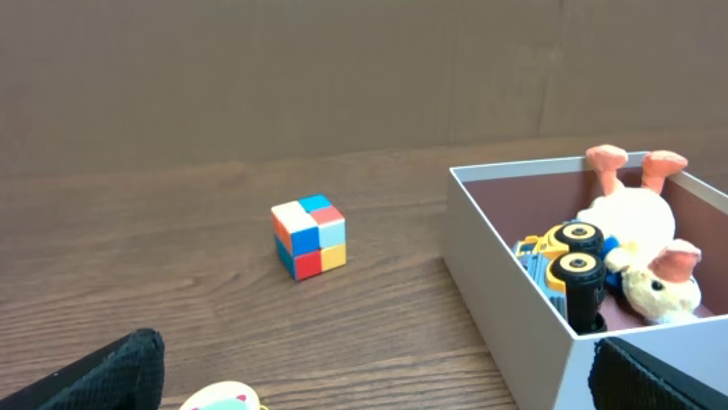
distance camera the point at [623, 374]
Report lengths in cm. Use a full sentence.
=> From where the picture was taken, the point at [623, 374] is about 8.2 centimeters away.
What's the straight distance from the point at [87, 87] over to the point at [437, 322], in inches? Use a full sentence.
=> The segment joining the point at [87, 87] and the point at [437, 322] has a length of 19.2 inches.
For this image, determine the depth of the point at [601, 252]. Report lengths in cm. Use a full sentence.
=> The estimated depth of the point at [601, 252] from the camera is 33.4 centimeters.
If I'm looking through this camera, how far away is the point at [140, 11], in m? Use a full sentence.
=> The z-distance from the camera to the point at [140, 11] is 0.496 meters.
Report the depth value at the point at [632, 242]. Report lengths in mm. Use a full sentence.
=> The camera is separated from the point at [632, 242] by 333 millimeters.
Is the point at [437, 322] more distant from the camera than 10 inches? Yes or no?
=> yes
